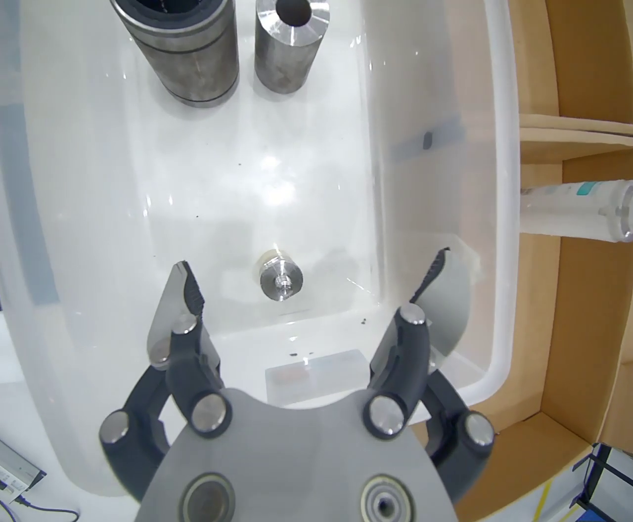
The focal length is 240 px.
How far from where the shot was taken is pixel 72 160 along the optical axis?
0.459ft

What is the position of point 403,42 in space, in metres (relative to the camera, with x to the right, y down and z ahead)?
(0.060, -0.129, 0.138)

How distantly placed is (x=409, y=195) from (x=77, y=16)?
0.241m

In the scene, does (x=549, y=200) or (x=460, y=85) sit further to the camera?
(x=549, y=200)

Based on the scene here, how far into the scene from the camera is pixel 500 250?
0.342ft

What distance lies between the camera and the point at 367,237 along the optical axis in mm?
193

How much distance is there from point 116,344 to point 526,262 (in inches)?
14.62

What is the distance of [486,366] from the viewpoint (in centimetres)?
11.6

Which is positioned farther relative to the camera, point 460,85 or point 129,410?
point 460,85

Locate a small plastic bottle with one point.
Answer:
(573, 209)

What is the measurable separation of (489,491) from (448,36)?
1.236 feet

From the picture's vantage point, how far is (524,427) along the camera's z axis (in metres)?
0.259

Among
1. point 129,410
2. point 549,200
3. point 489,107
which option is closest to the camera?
point 129,410

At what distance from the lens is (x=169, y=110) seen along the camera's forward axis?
0.151m

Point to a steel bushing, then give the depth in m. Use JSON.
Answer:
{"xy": [290, 44], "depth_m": 0.115}

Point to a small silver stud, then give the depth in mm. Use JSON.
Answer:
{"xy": [279, 281], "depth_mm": 133}

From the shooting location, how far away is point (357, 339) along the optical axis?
204 mm

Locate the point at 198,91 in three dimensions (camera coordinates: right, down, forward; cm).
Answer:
(-6.4, -9.3, 13.5)

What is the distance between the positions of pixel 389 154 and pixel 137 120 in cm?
17.1

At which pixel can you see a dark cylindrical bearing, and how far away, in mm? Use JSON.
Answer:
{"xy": [186, 49], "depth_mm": 98}

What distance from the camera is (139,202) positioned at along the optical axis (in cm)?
15.5
